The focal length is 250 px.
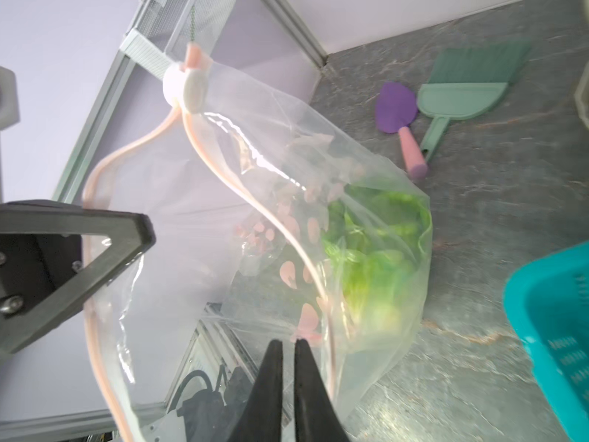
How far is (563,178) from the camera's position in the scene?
0.929ft

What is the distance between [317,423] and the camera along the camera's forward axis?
0.196 feet

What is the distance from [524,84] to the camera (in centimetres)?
33.2

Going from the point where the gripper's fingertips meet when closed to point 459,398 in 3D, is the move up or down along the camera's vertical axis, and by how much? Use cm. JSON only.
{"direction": "down", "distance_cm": 13.7}

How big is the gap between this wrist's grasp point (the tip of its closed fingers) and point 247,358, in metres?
0.584

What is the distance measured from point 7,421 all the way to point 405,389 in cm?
73.0

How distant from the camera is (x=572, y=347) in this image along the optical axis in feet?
0.718

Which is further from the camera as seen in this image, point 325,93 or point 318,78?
point 318,78

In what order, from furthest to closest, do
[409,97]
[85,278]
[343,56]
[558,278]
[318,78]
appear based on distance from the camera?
[318,78] > [343,56] > [409,97] > [558,278] > [85,278]

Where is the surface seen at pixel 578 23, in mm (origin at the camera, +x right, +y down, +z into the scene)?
(347, -226, 312)

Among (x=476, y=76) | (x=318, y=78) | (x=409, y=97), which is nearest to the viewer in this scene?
(x=476, y=76)

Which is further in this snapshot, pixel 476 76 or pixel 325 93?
pixel 325 93

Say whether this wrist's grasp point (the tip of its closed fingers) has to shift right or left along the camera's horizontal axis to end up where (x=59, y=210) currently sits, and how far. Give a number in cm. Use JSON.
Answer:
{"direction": "left", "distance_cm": 10.4}

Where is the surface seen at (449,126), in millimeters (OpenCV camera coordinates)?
(234, -135, 383)

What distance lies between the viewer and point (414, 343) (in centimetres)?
33.4

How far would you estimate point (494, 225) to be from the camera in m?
0.312

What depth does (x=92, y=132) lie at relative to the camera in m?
0.421

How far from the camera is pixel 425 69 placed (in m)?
0.440

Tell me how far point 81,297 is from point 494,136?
1.478ft

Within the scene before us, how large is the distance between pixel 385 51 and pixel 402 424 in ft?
1.978

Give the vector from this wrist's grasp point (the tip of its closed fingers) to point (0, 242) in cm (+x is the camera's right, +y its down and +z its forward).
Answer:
(-13.3, -3.9, 1.2)

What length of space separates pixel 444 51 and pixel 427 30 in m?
0.073

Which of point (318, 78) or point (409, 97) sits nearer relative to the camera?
point (409, 97)

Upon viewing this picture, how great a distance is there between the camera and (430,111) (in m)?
0.404

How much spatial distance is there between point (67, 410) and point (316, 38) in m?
0.993

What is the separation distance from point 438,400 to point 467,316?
0.098 meters

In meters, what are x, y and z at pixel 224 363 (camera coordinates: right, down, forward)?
(-0.175, 0.329, 0.615)
